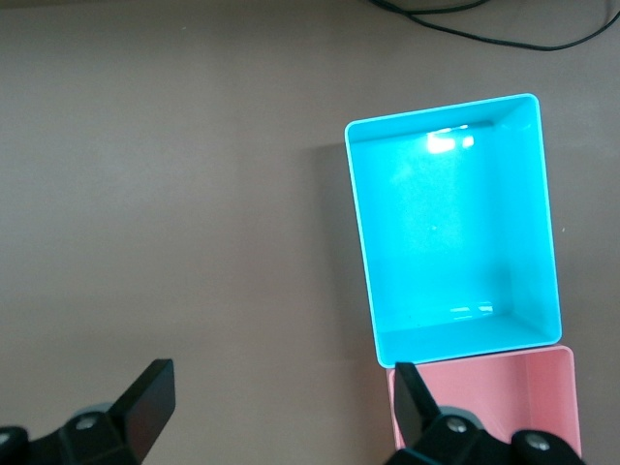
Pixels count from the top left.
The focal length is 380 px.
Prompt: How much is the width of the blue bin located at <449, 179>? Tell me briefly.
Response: In reality, the blue bin located at <449, 179> is 24.9 centimeters wide.

